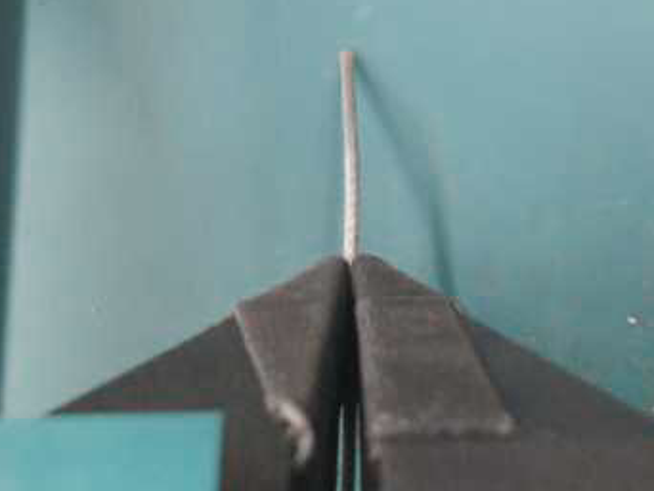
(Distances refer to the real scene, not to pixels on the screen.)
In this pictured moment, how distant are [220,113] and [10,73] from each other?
0.111 ft

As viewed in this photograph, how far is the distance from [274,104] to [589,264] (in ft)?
0.18

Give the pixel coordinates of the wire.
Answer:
(348, 149)

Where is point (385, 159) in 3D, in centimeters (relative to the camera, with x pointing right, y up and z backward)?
(0.9, 1.3, -19.0)

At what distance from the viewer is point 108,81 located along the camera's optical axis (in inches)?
7.70

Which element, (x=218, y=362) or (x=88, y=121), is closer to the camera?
(x=218, y=362)

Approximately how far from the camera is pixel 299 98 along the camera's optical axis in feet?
0.63

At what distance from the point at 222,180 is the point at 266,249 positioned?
13mm

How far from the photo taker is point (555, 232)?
186 mm

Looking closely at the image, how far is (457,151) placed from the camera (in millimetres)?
190

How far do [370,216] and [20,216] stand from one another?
0.175 feet

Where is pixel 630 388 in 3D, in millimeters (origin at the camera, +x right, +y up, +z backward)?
(44, -21, -179)

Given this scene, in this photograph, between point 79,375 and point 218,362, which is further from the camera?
point 79,375

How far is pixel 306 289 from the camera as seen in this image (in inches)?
5.15

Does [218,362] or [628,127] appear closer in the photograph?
[218,362]

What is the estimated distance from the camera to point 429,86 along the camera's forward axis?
19.3 cm

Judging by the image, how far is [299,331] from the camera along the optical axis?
0.374ft

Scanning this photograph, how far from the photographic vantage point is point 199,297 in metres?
0.19
